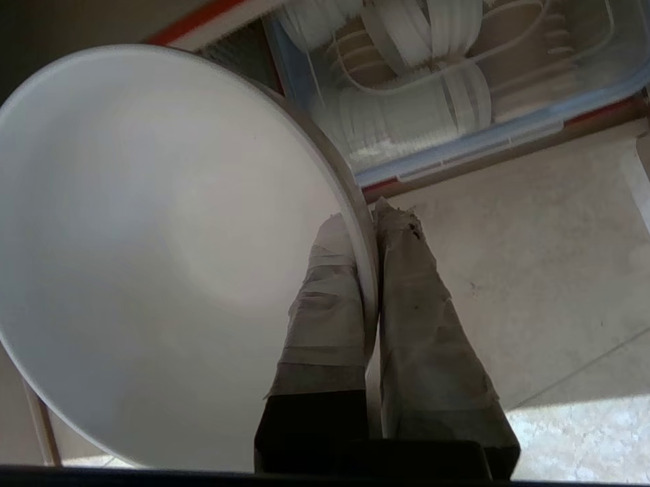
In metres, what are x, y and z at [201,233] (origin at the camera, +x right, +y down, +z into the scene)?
(-0.044, -0.004, 0.156)

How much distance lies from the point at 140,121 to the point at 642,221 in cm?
65.3

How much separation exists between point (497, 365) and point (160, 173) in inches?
25.54

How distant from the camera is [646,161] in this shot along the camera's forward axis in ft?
1.667

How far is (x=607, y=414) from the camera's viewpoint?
61.2 centimetres

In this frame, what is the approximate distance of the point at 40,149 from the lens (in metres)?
0.125

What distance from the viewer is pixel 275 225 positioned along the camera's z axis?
14.8 centimetres

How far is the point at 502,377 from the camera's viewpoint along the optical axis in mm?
663

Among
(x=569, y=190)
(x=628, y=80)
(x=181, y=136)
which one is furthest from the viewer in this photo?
(x=569, y=190)

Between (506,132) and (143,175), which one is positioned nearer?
(143,175)

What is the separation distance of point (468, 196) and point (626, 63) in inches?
13.92

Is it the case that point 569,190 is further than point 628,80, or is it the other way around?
point 569,190

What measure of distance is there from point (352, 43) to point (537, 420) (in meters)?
0.596

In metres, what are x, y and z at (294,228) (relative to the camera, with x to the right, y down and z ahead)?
(-0.010, -0.005, 0.146)

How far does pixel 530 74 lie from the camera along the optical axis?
352 mm

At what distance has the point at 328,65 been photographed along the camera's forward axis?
1.440 ft

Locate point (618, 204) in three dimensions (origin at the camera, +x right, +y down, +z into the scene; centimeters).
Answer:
(39.9, -5.3, 58.1)

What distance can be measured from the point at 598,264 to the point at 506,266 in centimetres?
12.0

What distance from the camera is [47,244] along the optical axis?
136 millimetres

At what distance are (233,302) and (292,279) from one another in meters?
0.024

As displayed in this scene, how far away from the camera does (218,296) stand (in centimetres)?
15.8

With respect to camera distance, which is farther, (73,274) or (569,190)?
(569,190)

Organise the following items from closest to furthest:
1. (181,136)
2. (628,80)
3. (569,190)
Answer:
(181,136) → (628,80) → (569,190)
